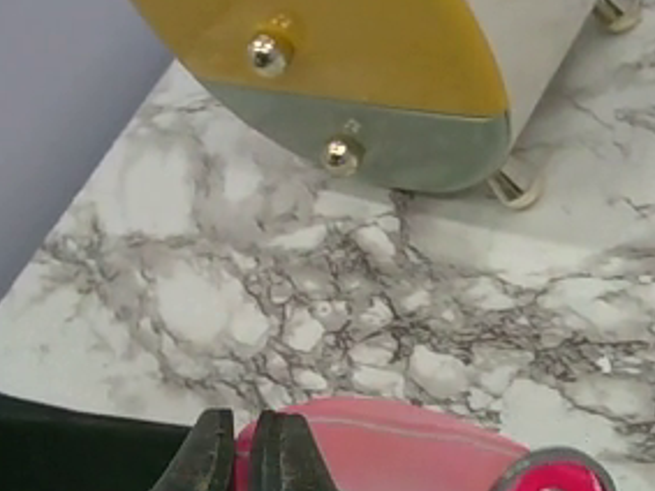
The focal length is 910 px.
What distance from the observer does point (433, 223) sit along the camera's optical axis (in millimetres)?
521

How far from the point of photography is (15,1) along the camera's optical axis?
70.6cm

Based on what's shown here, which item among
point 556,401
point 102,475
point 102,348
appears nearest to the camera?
point 102,475

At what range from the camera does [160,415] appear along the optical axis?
0.542 metres

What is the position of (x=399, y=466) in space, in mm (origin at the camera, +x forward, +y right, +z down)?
(188, 15, 46)

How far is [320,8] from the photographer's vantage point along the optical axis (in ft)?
1.336

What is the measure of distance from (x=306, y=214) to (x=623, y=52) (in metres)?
0.207

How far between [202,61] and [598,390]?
27.8cm

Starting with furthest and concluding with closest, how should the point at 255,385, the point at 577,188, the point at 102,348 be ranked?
the point at 102,348, the point at 255,385, the point at 577,188

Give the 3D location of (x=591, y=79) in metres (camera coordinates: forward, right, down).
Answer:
(0.527, 0.148, -0.092)

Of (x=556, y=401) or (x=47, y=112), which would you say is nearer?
(x=556, y=401)

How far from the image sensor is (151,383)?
1.840ft

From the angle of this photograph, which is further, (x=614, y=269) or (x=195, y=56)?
(x=195, y=56)

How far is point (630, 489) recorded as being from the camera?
38.0 cm

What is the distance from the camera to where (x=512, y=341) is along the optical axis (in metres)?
0.451

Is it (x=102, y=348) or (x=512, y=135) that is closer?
(x=512, y=135)

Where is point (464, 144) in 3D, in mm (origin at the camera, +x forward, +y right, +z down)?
(440, 64, -47)

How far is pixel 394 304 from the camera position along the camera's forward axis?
50.2 cm

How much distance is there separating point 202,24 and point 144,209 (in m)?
0.221

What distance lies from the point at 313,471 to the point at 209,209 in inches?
20.84

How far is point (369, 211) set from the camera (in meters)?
0.553

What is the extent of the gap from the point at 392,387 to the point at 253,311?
11.9 centimetres

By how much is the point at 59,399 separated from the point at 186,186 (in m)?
0.176
